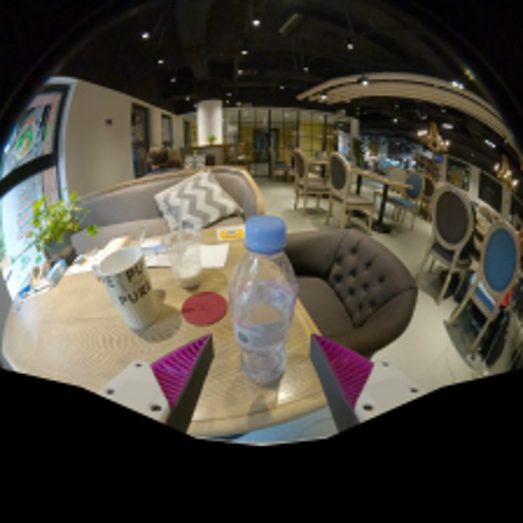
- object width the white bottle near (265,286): 6 centimeters.
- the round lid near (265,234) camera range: 15 centimeters.
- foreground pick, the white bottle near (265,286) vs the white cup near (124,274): The white bottle.
